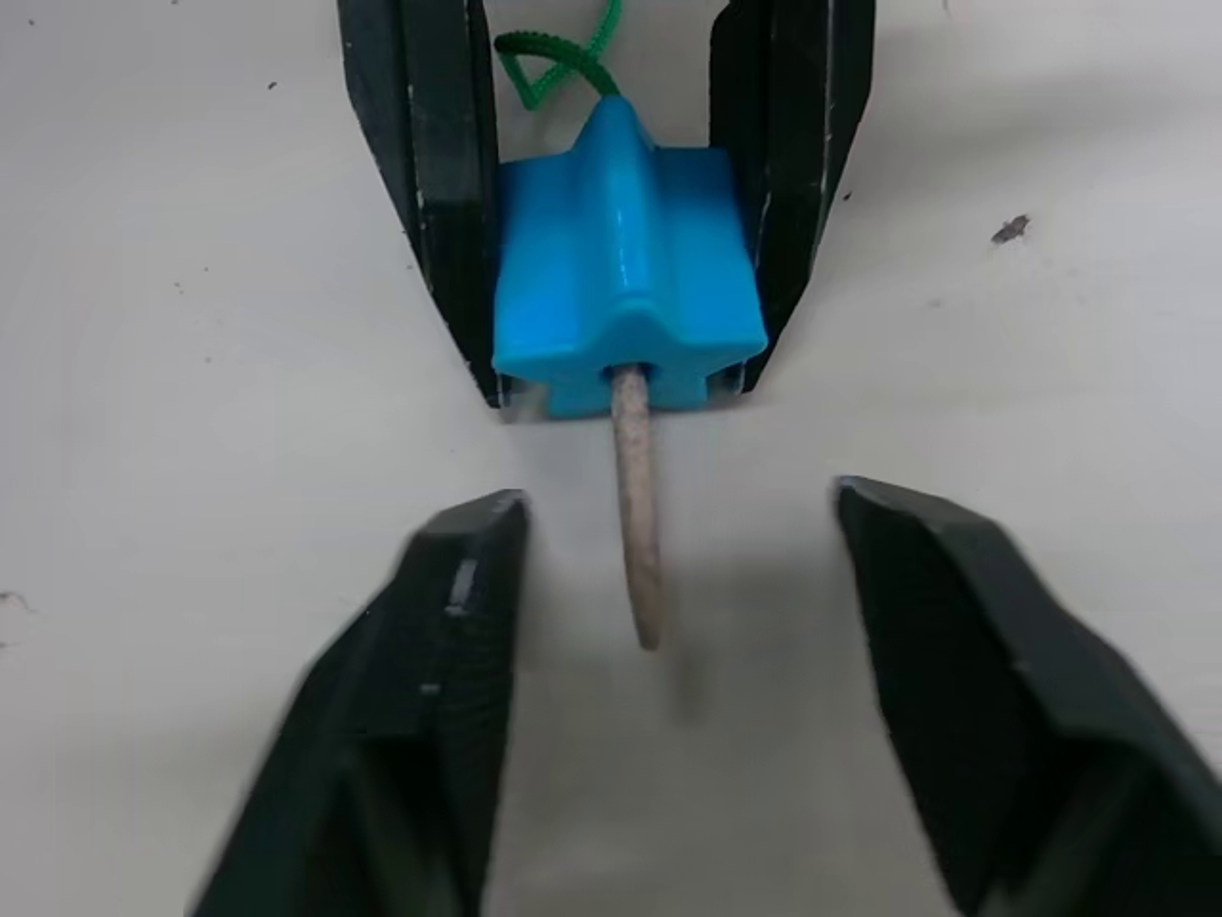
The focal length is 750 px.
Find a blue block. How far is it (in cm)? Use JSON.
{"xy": [625, 262], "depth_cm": 8.2}
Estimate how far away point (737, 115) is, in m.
0.096
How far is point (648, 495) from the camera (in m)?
0.093
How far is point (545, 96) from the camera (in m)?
0.120
